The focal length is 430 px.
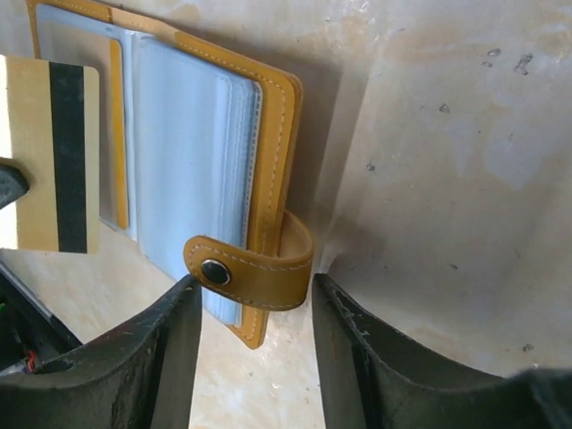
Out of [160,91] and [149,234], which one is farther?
[149,234]

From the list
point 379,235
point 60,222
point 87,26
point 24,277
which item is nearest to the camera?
point 379,235

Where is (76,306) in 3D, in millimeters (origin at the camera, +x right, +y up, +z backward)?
(-150, -66, -299)

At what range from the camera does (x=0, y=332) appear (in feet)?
1.125

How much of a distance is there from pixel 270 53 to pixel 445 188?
6.6 cm

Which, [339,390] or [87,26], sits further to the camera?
[87,26]

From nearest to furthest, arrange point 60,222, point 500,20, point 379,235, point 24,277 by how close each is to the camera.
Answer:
point 500,20 → point 379,235 → point 60,222 → point 24,277

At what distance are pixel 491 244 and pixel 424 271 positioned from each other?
0.021 m

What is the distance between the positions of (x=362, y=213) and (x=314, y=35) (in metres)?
0.053

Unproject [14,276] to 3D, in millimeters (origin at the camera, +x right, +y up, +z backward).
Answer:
(-236, -54, -362)

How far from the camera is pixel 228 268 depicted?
12.3 centimetres

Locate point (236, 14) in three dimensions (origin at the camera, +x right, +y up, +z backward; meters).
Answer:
(-0.016, 0.063, -0.135)

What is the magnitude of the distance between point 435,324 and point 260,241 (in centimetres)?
5.9

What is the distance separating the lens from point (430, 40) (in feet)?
0.347

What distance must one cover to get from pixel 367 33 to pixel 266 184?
49mm

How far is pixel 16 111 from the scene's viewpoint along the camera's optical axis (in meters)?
0.168

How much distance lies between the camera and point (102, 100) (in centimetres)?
17.9

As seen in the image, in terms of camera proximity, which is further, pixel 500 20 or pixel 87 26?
pixel 87 26

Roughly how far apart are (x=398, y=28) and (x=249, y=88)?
4.1 centimetres

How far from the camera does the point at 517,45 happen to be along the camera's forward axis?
96mm

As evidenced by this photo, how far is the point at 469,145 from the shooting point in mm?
109

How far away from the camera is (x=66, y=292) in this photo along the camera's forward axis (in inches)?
11.84

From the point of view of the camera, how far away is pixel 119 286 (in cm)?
24.8
